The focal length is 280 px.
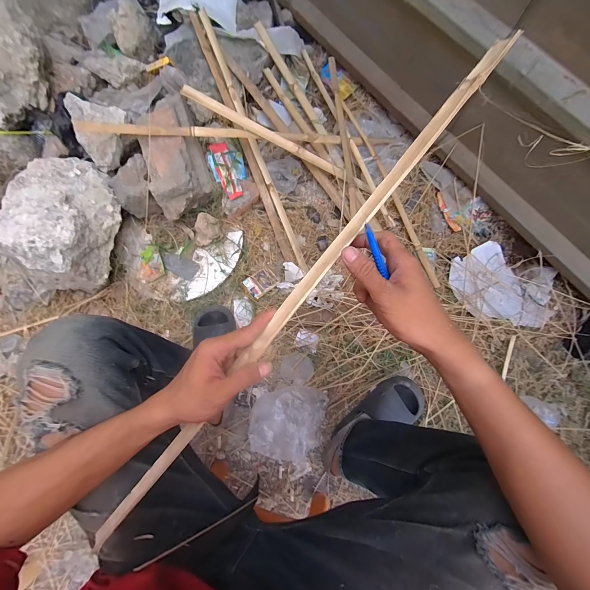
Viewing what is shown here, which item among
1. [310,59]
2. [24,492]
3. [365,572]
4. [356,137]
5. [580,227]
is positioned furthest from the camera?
[310,59]

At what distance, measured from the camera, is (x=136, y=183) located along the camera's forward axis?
761 mm

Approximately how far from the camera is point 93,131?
764 mm

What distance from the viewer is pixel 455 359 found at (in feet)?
0.85

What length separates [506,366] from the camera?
73.0cm

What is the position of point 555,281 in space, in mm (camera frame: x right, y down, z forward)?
(759, -40, 810)

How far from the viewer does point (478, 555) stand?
0.28m

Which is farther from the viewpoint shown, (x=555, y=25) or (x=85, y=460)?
(x=555, y=25)

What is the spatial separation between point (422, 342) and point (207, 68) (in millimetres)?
1078

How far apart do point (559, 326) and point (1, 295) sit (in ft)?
5.20

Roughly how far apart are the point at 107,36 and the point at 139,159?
0.53 m

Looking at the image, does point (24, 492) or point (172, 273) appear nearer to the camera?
point (24, 492)

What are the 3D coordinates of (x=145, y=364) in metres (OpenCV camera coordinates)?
(-0.220, 0.102, 0.410)

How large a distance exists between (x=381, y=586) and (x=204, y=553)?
0.25 metres

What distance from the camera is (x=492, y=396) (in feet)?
0.80

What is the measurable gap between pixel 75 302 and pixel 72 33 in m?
0.90

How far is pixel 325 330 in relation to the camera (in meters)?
0.80

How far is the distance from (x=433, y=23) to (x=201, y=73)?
68.4cm

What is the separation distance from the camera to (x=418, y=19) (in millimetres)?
720

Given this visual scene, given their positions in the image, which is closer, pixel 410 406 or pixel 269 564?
pixel 269 564

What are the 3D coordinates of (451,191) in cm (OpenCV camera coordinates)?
(48.2, -31.9, 85.6)

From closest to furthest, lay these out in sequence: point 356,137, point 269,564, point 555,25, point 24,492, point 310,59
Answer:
point 24,492 → point 269,564 → point 555,25 → point 356,137 → point 310,59

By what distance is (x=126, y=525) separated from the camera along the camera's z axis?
365 millimetres
